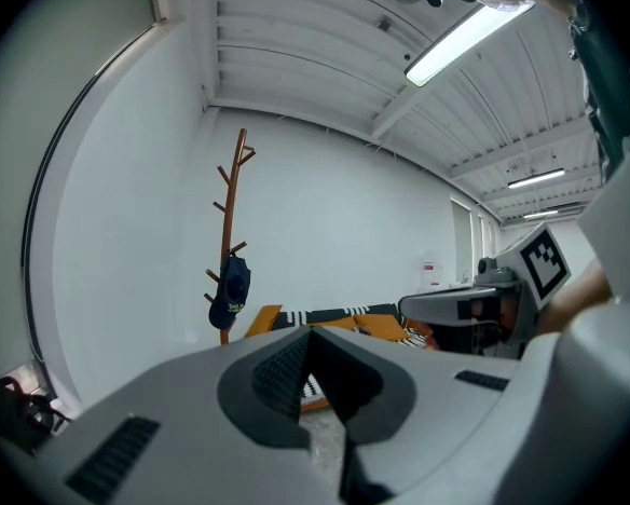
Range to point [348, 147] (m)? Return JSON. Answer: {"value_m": 1.707}
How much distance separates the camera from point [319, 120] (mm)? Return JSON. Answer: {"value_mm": 1456}
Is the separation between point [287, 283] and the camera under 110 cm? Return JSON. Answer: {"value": false}
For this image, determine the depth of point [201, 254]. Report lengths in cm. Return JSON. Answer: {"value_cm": 115.3}
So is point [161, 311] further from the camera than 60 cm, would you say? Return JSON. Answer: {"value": true}
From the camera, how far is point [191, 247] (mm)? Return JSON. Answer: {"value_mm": 1124}
